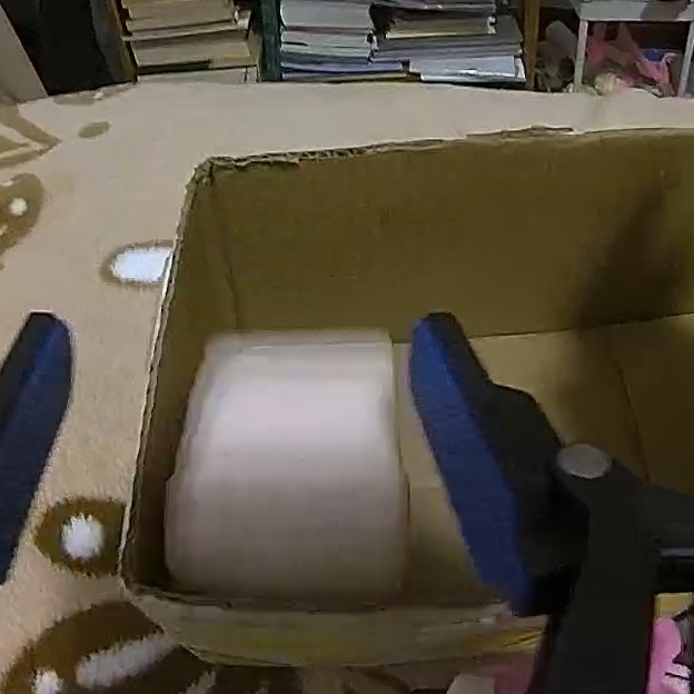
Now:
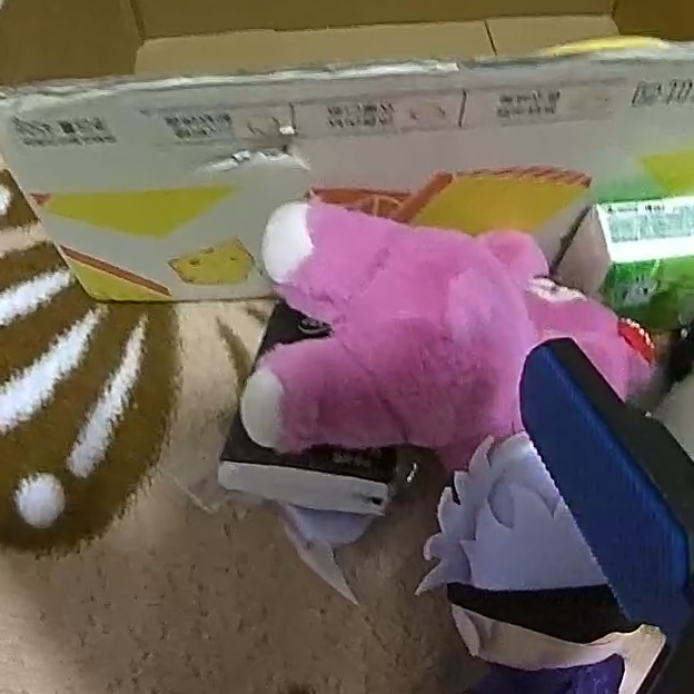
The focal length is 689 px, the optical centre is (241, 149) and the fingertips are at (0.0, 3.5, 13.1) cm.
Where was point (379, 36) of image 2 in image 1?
[497, 359]
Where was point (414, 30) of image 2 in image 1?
[532, 349]
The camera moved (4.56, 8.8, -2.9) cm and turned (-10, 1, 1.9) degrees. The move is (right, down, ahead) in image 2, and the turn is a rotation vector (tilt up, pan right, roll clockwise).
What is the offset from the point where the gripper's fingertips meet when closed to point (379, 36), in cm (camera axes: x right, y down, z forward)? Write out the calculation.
Same point in image 1: (497, 359)
Lens distortion: too large to triangulate
Depth by eye ≈ 31.7 cm
Right of the camera ≈ 6.5 cm
Down from the camera ≈ -5.4 cm
Offset = (right, down, depth) - fingertips = (6.5, -5.4, 31.7) - (0.0, 3.5, 13.1) = (6.5, -8.9, 18.6) cm
Between the fingers? no
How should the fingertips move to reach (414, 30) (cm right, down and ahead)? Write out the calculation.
Same point in image 1: (532, 349)
Lens distortion: too large to triangulate
Depth by eye ≈ 31.7 cm
Right of the camera ≈ 8.2 cm
Down from the camera ≈ -5.7 cm
Offset = (right, down, depth) - fingertips = (8.2, -5.7, 31.7) - (0.0, 3.5, 13.1) = (8.2, -9.2, 18.6) cm
Between the fingers? no
